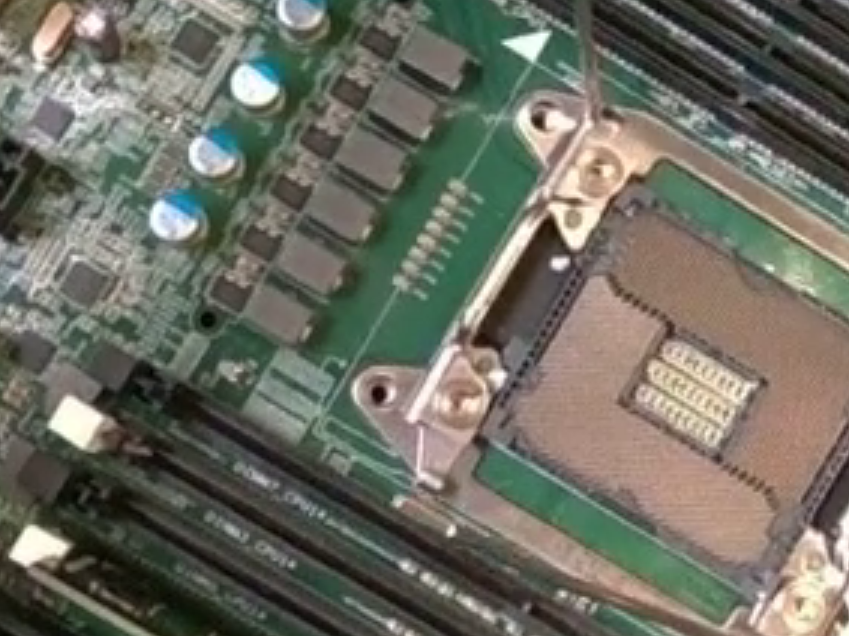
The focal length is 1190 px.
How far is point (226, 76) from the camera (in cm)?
20.6
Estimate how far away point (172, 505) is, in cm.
20.5
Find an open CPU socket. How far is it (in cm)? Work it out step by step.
Location: (694, 385)
Edges: (585, 584), (799, 206)
Span in the image = sqrt((799 - 585)^2 + (584 - 206)^2) = 434 px
Real span: about 7.8 cm
Depth = focal length * real span / span in the image = 1190 * 7.8 / 434 = 21.4 cm
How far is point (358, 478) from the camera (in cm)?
20.7
